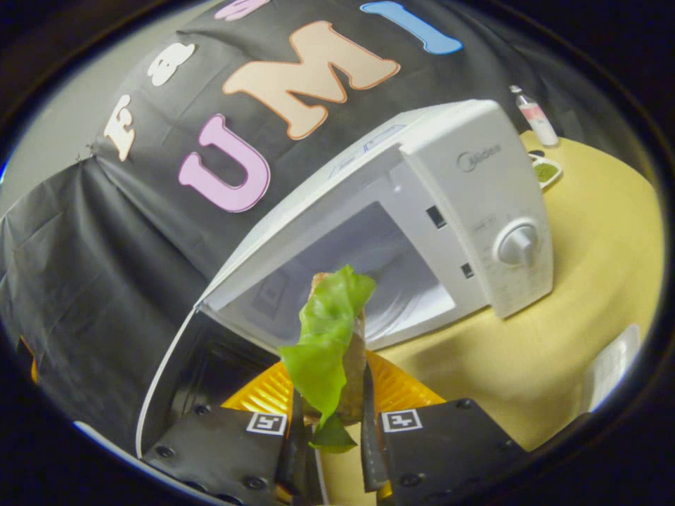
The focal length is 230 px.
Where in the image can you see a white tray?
(609, 365)

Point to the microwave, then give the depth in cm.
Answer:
[475,190], 12.3 cm

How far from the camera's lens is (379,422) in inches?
2.36

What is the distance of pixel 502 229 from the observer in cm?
13.5

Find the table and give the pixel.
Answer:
[581, 295]

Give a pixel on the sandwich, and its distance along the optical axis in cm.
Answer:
[328, 345], 9.7 cm

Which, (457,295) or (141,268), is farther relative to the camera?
(141,268)

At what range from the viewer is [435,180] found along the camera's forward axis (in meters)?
0.126

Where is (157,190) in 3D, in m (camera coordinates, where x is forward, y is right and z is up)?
(0.572, -0.628, 0.254)

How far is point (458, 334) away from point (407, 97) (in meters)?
0.541

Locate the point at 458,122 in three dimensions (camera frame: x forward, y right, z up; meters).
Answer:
(0.099, 0.074, 0.090)

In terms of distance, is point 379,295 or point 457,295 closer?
point 457,295

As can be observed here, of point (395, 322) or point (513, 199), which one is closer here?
point (513, 199)

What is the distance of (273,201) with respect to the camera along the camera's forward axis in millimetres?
590

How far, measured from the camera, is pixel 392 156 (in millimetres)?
144

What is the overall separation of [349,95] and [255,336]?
0.571 m

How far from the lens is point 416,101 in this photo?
1.255 feet

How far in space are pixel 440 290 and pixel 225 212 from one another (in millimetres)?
627

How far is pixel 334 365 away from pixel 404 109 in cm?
55.5

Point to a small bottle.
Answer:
(533, 114)

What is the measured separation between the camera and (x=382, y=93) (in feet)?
1.250

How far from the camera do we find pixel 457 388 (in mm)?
186
